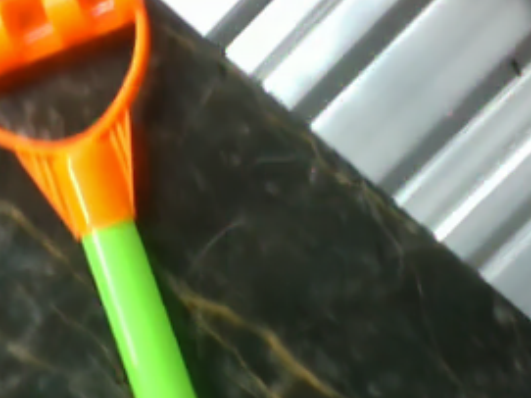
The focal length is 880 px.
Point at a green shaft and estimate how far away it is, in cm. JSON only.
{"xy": [147, 344], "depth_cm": 29.6}
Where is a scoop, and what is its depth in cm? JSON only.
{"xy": [34, 24], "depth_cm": 30.6}
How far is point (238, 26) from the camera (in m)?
0.315
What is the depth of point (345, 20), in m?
0.313
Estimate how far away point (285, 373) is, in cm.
31.4
